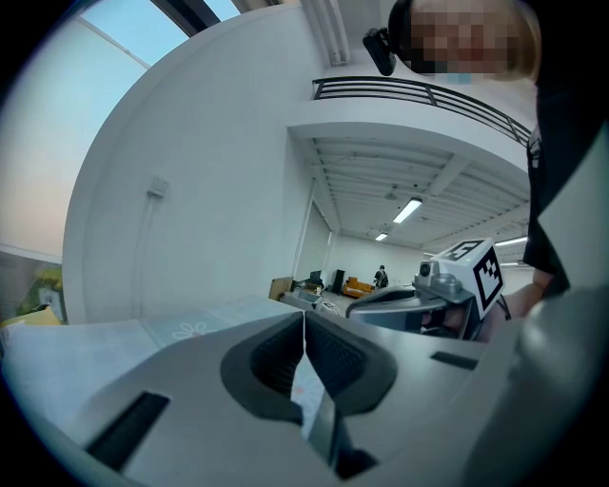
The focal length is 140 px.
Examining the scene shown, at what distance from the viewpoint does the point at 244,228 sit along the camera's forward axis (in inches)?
43.31

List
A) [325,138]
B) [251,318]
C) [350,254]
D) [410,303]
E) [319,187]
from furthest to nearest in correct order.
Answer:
[350,254] > [319,187] > [325,138] > [251,318] > [410,303]

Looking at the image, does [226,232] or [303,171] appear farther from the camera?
[303,171]

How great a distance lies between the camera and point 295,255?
217.2 cm

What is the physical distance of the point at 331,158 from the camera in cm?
198.9

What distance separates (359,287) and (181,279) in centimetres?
475.2

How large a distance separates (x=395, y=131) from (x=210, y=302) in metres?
2.115

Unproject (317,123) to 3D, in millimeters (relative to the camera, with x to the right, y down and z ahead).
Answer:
(133, -1190, 1191)

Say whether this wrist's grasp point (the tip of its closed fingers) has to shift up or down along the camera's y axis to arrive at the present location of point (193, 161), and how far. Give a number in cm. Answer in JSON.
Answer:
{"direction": "up", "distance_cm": 49.5}

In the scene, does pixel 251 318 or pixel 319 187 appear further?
pixel 319 187

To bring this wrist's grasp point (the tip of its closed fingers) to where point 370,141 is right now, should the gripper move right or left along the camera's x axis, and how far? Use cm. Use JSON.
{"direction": "right", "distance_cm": 82.4}

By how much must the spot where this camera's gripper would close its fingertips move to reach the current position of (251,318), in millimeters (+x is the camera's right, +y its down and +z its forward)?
(-257, 310, 507)

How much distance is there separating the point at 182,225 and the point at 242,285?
729mm

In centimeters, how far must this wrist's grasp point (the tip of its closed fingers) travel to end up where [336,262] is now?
485.6

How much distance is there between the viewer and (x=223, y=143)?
0.737m

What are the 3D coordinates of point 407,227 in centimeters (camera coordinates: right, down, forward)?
(287.6, -39.8, 347.8)

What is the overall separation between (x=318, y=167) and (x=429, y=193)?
1.908m

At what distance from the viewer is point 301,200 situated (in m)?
2.010

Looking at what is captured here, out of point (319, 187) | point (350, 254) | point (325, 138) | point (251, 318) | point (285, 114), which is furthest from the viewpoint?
point (350, 254)

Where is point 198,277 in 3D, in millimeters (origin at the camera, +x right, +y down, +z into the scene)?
(-667, 223, 776)

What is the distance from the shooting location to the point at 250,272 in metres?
1.267

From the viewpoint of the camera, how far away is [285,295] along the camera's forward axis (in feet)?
6.387

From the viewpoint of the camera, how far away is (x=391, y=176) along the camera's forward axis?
196.2 cm

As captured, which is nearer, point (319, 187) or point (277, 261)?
point (277, 261)

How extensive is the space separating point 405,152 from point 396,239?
11.926 ft

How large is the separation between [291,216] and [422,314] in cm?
178.6

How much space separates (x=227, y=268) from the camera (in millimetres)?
1007
